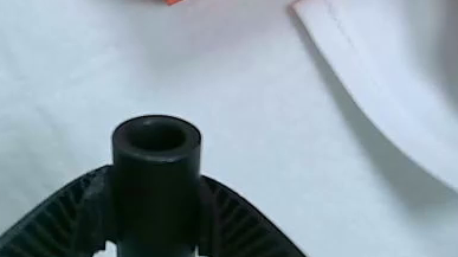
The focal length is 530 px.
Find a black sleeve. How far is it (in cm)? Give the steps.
Location: (155, 197)
Edges: (113, 203), (202, 203)
Span in the image = 202 - 113 = 89 px
Real span ≈ 2.1 cm
Depth = focal length · real span / span in the image = 530 · 2.1 / 89 = 12.5 cm
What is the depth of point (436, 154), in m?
0.175
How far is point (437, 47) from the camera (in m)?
0.190
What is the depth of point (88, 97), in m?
0.193
